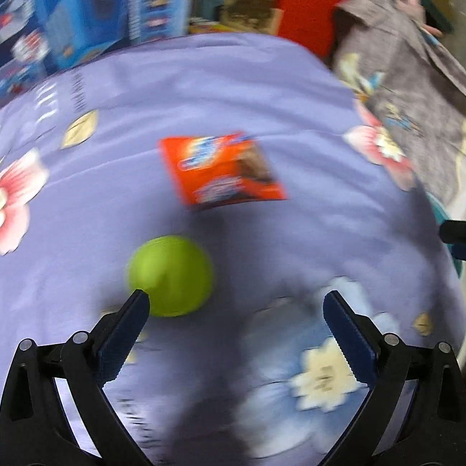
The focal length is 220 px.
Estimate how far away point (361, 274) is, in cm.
17.3
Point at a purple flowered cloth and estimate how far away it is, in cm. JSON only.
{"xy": [105, 201], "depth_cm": 16.5}
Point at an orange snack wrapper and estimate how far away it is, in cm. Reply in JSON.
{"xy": [224, 169], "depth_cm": 15.4}
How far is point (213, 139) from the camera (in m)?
0.16
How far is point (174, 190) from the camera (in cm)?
18.0
